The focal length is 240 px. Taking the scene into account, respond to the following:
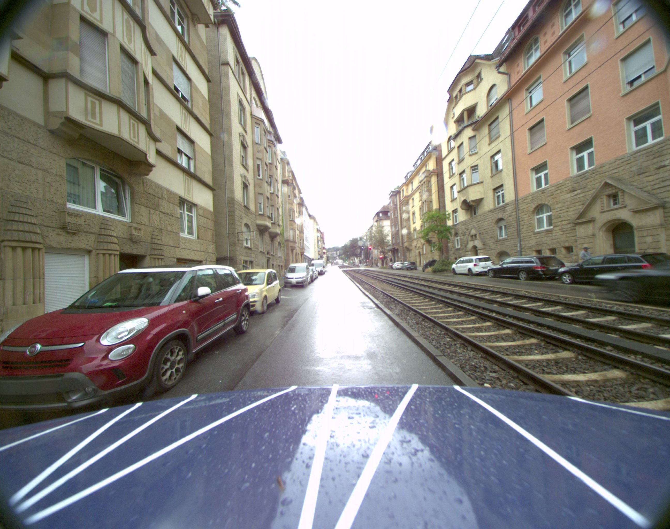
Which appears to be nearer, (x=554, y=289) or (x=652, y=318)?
(x=652, y=318)

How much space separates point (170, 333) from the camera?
3141 mm

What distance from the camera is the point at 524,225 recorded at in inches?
787

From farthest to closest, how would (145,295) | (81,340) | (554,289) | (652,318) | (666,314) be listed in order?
1. (554,289)
2. (666,314)
3. (652,318)
4. (145,295)
5. (81,340)

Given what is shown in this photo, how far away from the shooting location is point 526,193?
64.5 feet

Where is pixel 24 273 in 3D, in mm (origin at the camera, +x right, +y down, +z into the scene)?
(-6673, 134, 5039)

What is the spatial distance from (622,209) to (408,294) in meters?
13.0

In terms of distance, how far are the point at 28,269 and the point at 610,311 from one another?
14.3m

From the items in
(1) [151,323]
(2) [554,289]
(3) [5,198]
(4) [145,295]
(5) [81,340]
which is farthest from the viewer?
(2) [554,289]

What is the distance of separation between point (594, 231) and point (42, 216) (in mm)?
24550

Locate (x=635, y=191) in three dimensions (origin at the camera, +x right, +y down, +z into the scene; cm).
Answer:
(1582, -401, 1246)

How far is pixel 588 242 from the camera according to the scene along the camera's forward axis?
48.6 ft

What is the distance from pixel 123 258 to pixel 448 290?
14584mm

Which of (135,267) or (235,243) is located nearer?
(135,267)

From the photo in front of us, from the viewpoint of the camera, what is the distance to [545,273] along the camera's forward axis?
1319 cm

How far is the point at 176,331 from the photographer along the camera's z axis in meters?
3.24

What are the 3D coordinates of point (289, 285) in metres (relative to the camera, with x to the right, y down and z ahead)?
(-3.43, 1.30, 17.13)

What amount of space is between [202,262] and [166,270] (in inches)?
99.4

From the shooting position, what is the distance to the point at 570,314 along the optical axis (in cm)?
671

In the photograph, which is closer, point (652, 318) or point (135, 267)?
point (652, 318)

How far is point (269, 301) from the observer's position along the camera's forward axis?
871cm

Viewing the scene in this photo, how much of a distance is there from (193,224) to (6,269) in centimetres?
726

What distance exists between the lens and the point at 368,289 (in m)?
15.4
